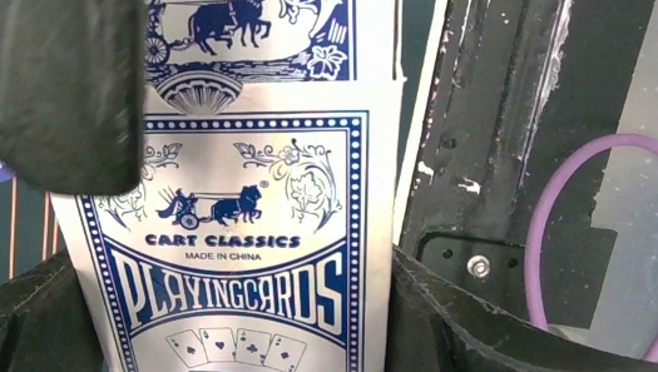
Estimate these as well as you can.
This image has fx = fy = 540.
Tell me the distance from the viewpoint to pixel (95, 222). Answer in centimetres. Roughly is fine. It's roughly 10 centimetres from the lens.
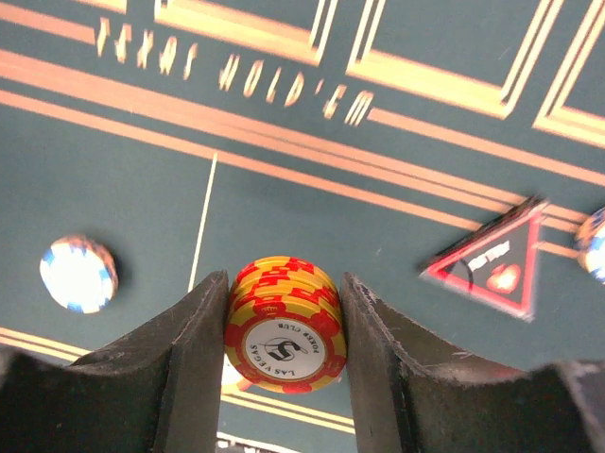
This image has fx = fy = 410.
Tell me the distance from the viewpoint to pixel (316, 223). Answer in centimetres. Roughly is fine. It's roughly 22 centimetres from the lens.
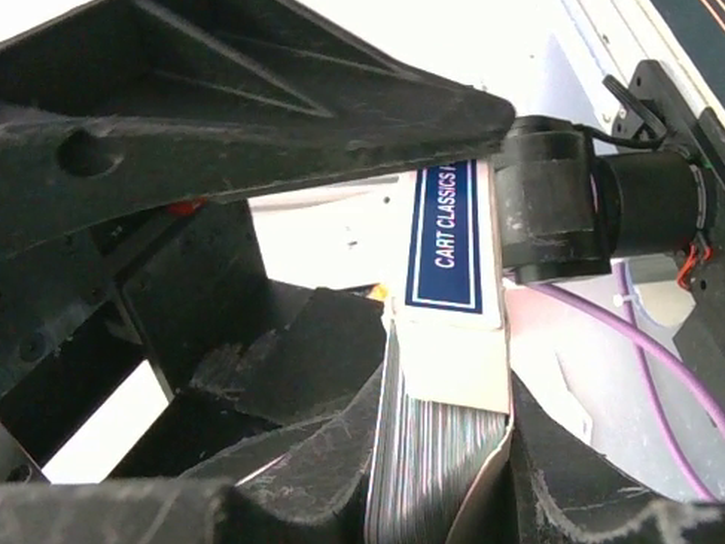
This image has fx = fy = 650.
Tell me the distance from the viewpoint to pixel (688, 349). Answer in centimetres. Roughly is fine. It's roughly 39 centimetres from the lens.
